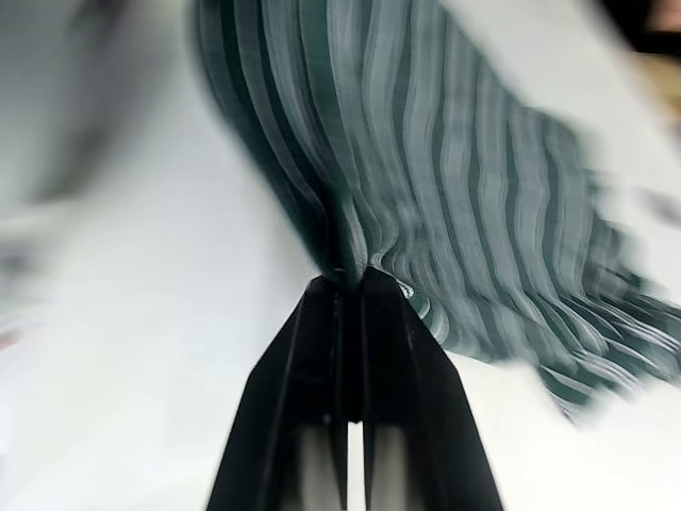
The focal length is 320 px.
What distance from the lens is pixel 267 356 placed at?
6.5cm

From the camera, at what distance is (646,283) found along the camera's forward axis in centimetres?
29.0

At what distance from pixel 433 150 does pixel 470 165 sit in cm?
3.6

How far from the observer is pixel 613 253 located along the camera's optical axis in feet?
0.96

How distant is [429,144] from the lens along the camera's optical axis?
237mm

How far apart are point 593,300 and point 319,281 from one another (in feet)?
0.98

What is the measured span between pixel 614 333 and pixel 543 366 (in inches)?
3.13

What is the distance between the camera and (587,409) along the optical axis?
0.23 meters

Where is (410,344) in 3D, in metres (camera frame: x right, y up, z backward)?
(0.013, -0.015, -0.064)

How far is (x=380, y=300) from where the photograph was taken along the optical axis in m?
0.07

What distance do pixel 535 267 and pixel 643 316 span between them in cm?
11.5

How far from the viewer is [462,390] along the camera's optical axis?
0.06 m

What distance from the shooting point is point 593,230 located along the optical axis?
0.29 meters

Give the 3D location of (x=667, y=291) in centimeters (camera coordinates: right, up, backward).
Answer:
(29.3, -2.0, -28.9)

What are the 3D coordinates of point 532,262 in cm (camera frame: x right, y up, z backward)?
(15.0, 0.6, -25.7)

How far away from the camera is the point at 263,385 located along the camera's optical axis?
6.1cm
